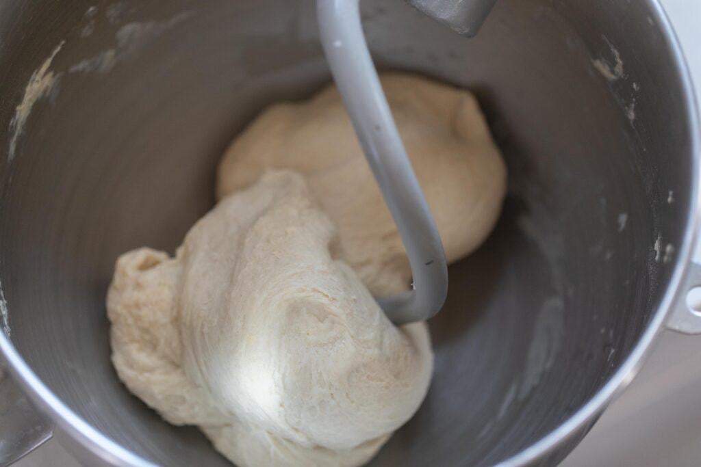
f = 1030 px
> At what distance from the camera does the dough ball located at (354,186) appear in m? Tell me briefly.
Looks like 0.417 m.
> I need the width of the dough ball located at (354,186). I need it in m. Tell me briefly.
Around 0.115 m, I'd say.
